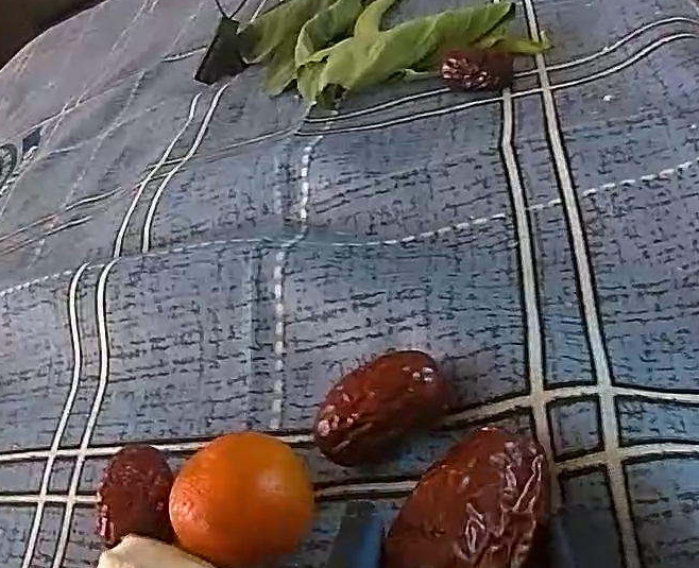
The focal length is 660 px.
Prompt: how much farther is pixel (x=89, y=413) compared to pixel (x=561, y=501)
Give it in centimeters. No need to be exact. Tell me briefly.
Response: by 8 centimeters

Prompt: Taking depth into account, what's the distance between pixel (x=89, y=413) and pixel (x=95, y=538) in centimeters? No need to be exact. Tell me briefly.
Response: 5 centimeters

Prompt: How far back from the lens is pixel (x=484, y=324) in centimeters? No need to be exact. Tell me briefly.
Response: 16 centimeters.

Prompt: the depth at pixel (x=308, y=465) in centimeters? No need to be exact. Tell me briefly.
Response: Depth: 16 centimeters.

